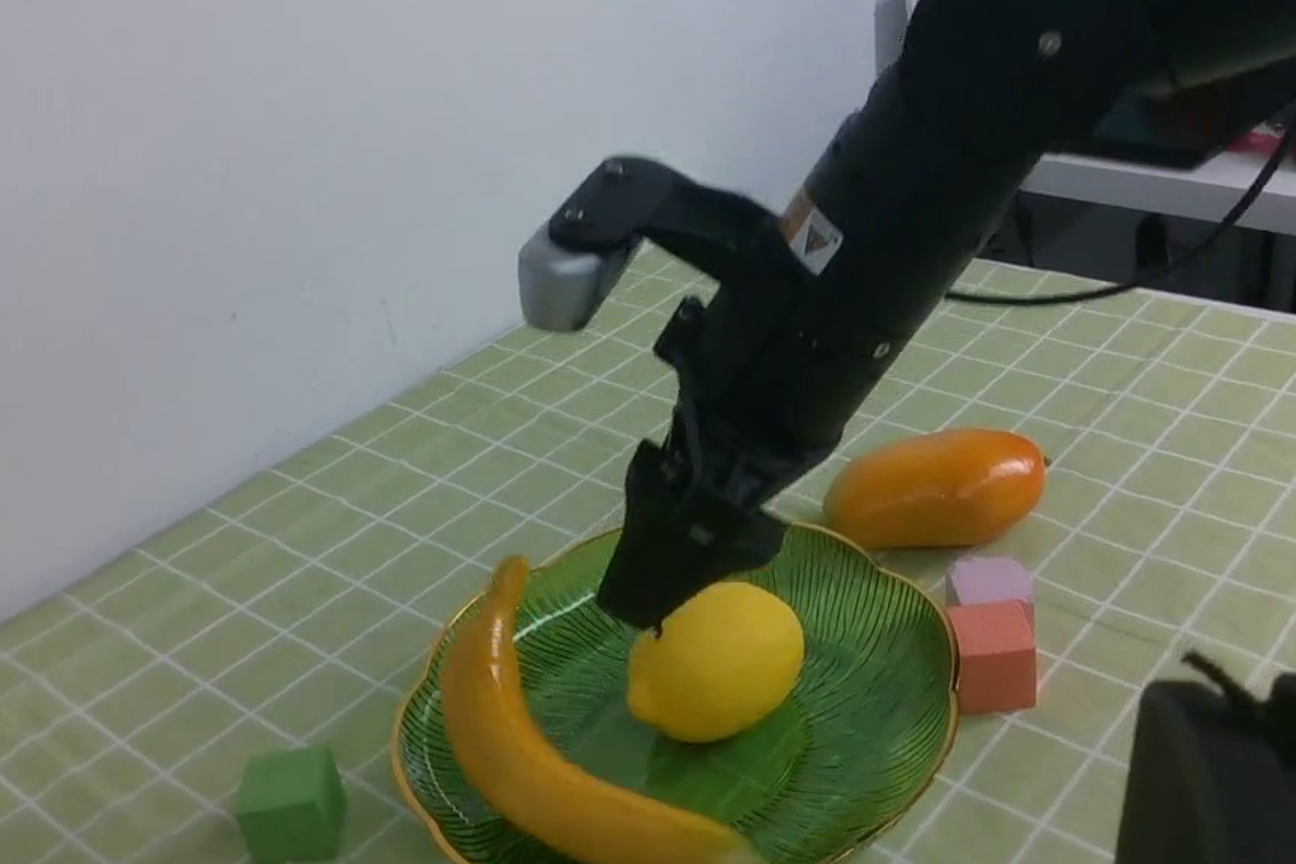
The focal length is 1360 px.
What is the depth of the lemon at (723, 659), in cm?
57.8
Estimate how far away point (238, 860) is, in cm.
55.9
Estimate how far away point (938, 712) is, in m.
0.558
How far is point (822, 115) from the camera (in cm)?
110.2
